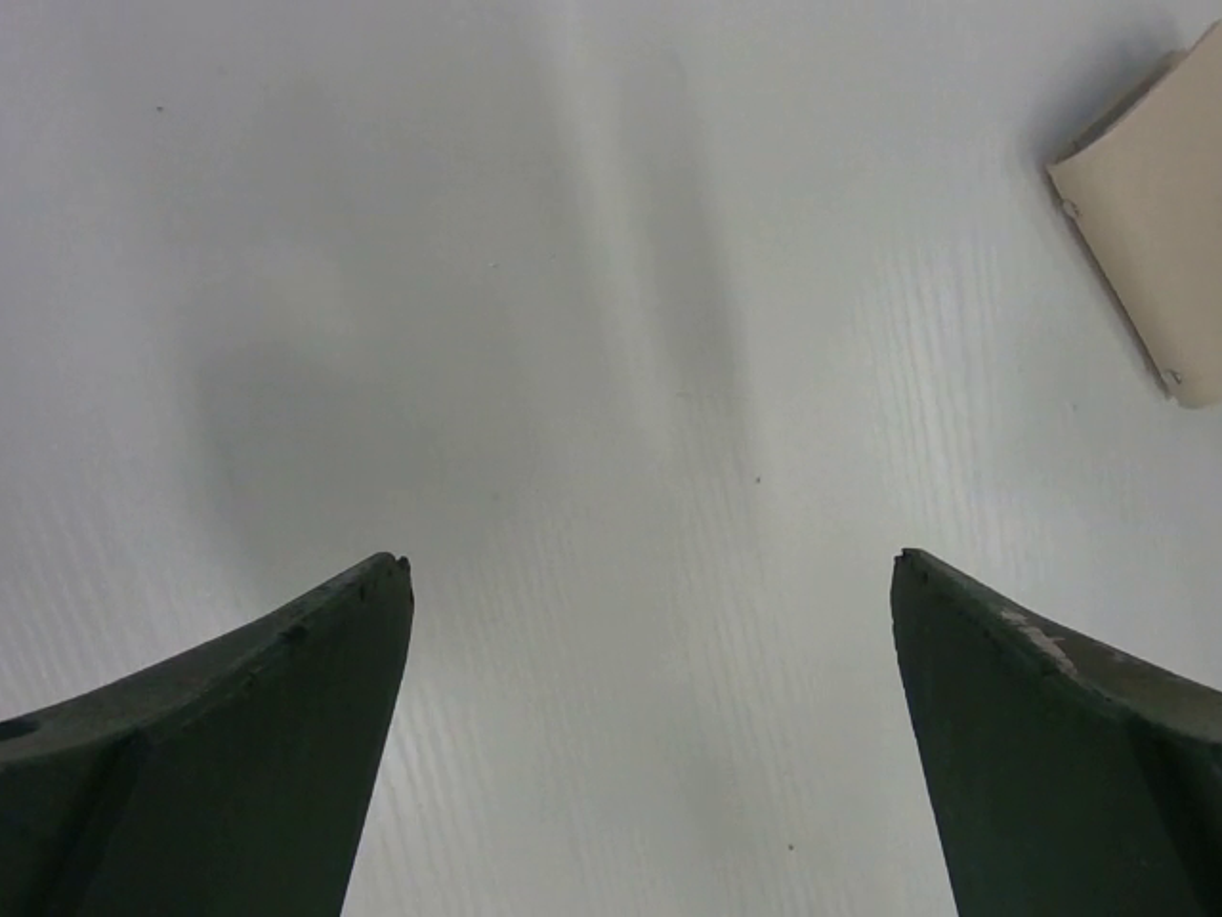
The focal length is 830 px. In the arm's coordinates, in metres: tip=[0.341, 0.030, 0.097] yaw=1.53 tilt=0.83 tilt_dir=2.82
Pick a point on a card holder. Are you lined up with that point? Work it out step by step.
Card holder: at (1188, 199)
Where the gripper would land, going straight down: (558, 498)
Gap right in the image ≈ 0.202 m
Gap up in the image ≈ 0.090 m
Image right, in the arm's axes = (cos(yaw), sin(yaw)) = (cos(1.53), sin(1.53)) = (0.041, 0.999)
Image up, in the arm's axes = (-sin(yaw), cos(yaw)) = (-0.999, 0.041)
Move = gap right × image right + gap up × image up = 0.202 × (0.041, 0.999) + 0.090 × (-0.999, 0.041) = (-0.082, 0.205) m
New position = tip + move = (0.341, 0.030) + (-0.082, 0.205) = (0.259, 0.235) m
Distance to move = √((-0.082)² + 0.205²) = 0.221 m
Lined up (within 0.02 m)? 0.221 ≥ 0.02, so no
